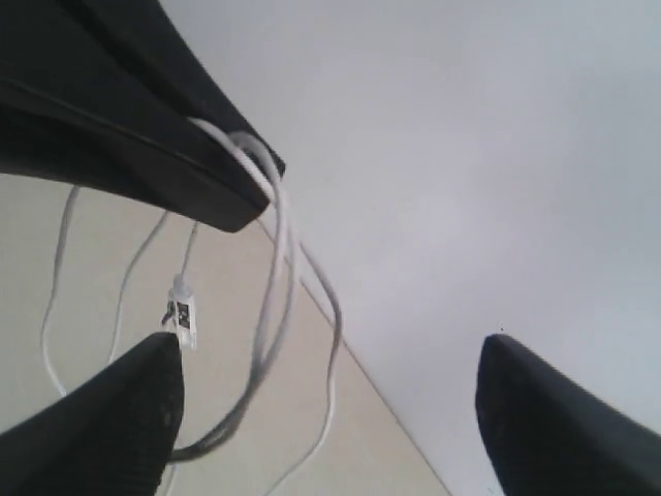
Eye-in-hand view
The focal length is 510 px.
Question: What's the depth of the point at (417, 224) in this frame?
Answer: 0.483 m

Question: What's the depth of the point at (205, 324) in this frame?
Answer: 0.505 m

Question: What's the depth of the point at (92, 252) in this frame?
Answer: 0.506 m

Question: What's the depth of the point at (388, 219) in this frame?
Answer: 0.507 m

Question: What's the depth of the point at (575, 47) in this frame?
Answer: 0.366 m

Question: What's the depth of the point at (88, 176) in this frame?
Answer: 0.101 m

